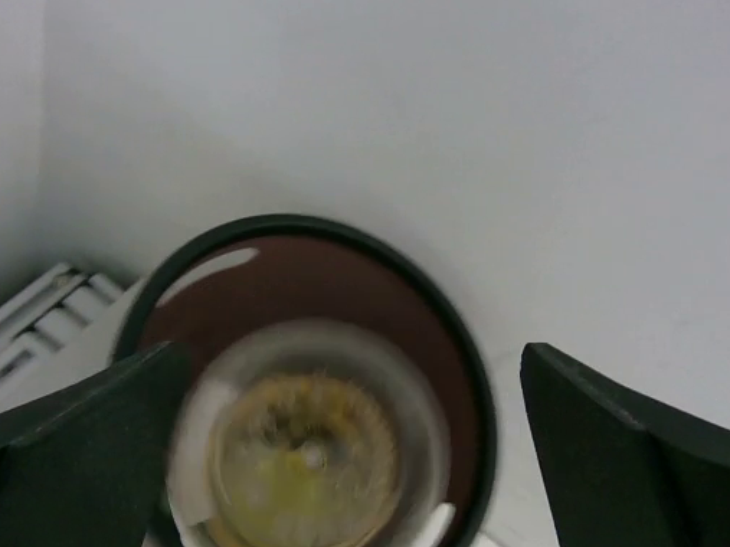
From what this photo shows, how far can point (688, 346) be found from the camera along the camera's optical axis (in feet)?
1.044

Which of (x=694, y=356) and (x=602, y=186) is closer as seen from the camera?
(x=602, y=186)

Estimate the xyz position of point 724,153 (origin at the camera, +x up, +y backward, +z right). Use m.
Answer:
(0.055, -0.254, 0.165)

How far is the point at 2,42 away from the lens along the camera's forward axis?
363 millimetres

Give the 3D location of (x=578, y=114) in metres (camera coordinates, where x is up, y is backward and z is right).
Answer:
(0.077, -0.272, 0.103)

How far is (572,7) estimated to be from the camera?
0.816 ft

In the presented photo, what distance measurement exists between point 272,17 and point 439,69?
0.097 m

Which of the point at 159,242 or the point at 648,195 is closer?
the point at 648,195

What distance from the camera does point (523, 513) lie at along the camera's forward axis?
1.602 feet

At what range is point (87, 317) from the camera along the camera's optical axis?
470 millimetres

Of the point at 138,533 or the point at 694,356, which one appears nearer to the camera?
the point at 138,533

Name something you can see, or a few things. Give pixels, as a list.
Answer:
- yellow cap [305, 465]

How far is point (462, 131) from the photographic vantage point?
30.2 centimetres

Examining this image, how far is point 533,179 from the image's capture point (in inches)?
11.83

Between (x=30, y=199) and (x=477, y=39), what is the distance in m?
0.400

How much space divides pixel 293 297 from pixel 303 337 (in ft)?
0.079

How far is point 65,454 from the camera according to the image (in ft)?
0.307

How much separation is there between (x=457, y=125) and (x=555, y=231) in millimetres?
80
